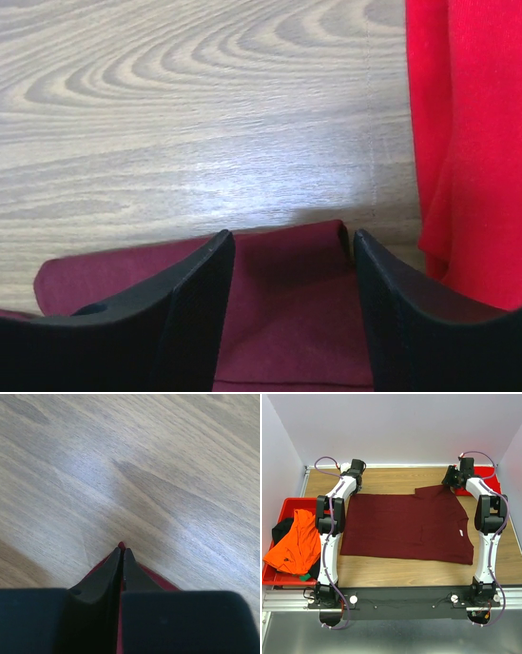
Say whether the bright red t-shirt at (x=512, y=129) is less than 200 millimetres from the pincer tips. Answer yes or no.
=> yes
